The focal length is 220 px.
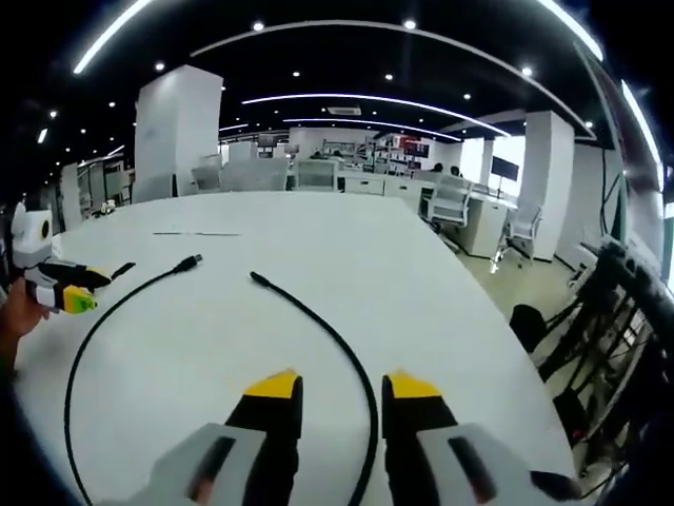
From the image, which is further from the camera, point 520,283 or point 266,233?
point 520,283

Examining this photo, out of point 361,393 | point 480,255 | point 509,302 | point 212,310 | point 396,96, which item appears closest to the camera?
point 361,393

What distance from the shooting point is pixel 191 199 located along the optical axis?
0.882 metres

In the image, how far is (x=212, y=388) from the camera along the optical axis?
0.135 meters

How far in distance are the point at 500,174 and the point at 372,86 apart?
3.277 m

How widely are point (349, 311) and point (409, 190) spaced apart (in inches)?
88.76

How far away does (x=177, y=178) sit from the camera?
2127 mm

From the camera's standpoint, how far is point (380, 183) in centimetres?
217.7

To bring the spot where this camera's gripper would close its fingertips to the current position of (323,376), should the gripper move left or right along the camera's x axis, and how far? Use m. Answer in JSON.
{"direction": "left", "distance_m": 0.024}

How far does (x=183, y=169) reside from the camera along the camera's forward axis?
2.194 m

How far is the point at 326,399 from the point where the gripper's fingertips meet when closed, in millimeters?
49

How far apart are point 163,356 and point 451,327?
301 mm

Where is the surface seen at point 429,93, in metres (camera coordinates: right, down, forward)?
(1.980, -3.862, 3.444)

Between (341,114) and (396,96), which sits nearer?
(396,96)

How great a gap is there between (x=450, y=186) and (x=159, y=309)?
8.317 ft

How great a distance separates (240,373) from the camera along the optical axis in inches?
6.08

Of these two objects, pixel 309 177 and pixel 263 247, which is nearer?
pixel 263 247

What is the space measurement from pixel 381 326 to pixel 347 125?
6.749 m

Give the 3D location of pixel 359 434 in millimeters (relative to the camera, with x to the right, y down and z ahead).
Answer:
(14, 112, 118)

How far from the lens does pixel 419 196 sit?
219.7 centimetres

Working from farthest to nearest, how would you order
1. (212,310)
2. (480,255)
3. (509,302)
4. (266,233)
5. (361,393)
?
1. (480,255)
2. (509,302)
3. (266,233)
4. (212,310)
5. (361,393)

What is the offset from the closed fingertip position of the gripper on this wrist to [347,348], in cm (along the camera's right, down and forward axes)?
(-0.5, 1.5, 5.8)

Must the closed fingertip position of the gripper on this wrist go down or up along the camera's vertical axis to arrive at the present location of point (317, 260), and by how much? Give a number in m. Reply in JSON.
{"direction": "up", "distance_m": 0.067}

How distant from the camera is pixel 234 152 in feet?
6.913

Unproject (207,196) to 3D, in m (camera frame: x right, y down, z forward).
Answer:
(-0.663, -0.362, 0.933)

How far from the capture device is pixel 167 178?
2.088 metres

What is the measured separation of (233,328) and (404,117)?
7104mm
